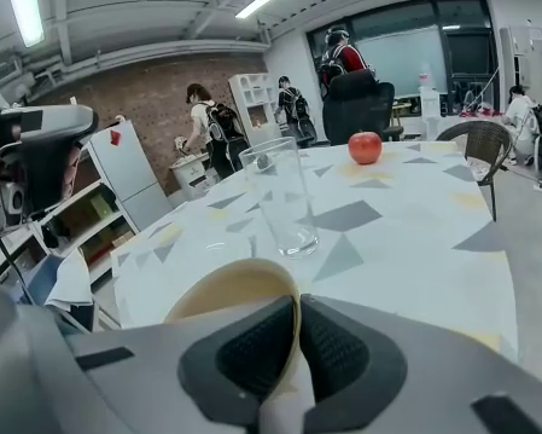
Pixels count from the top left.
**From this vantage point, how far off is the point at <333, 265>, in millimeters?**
187 mm

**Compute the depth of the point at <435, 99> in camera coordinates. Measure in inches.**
69.8 in

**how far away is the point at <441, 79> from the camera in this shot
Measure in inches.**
71.6 in

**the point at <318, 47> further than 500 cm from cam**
no

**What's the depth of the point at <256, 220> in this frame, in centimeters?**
33.0 cm

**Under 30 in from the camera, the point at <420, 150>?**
yes

